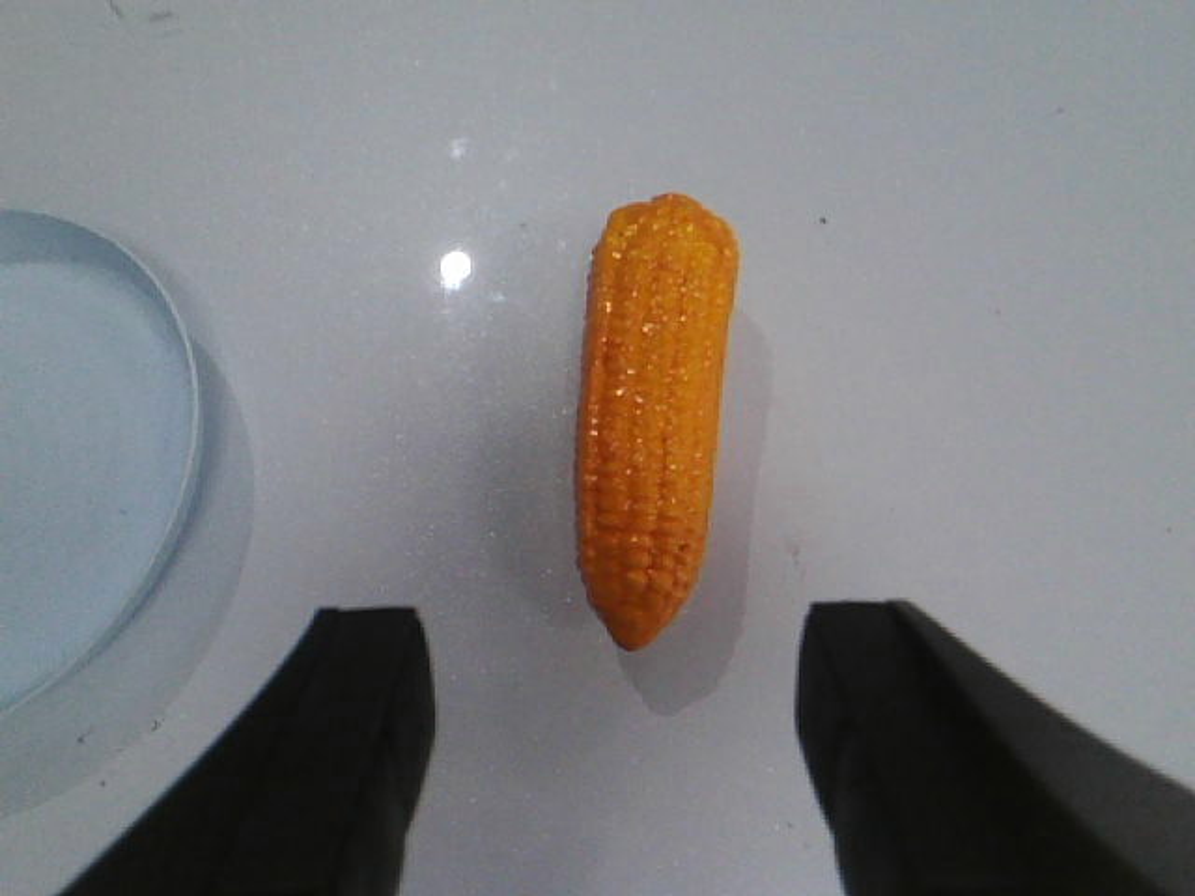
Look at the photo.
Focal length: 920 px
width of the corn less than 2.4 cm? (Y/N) N
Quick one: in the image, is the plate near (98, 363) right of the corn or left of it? left
